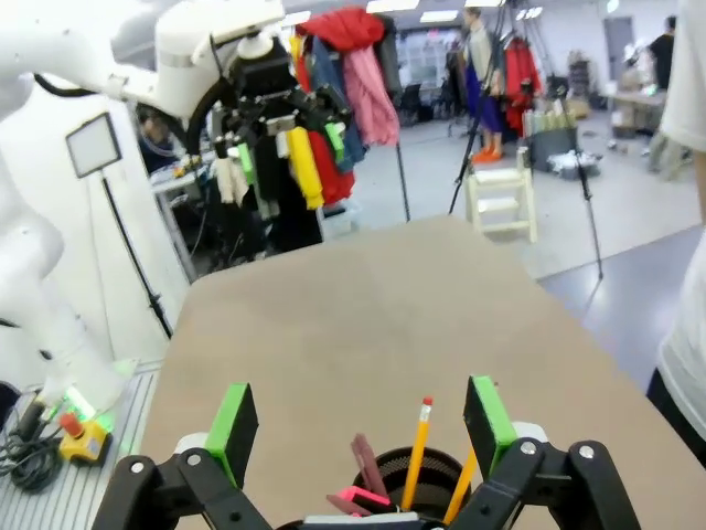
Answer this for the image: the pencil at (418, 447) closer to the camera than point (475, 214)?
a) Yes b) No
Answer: a) Yes
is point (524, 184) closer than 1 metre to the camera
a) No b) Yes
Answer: a) No
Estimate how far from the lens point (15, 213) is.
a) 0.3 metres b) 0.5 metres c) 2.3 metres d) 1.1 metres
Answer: b) 0.5 metres
